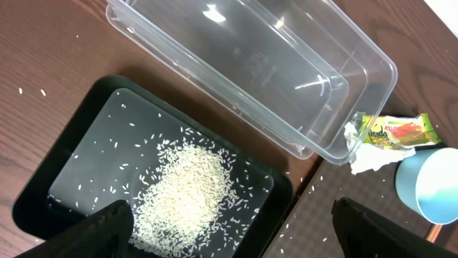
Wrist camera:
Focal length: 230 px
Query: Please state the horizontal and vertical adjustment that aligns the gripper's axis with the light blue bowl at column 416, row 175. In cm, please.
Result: 28.2 cm to the right, then 14.4 cm down.
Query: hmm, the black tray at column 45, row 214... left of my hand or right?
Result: Left.
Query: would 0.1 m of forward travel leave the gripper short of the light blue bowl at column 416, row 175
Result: Yes.
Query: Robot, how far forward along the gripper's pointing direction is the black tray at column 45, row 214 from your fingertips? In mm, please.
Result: About 121 mm.
